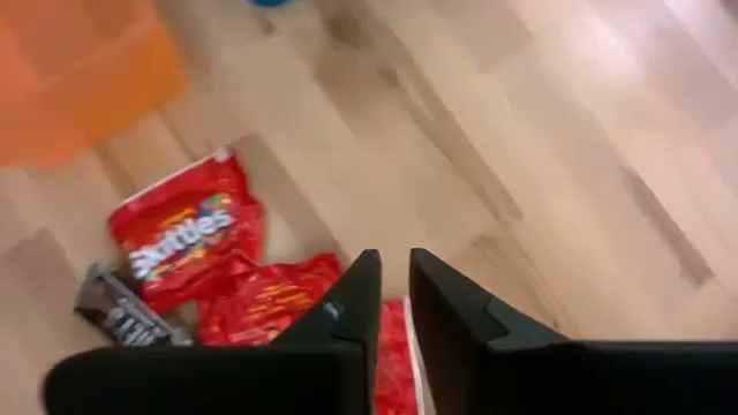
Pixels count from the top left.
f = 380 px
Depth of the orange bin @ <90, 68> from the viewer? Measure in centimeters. 22.1 cm
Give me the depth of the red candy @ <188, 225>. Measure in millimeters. 199 mm
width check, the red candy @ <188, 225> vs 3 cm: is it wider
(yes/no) yes
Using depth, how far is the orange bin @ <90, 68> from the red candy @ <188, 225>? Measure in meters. 0.117 m
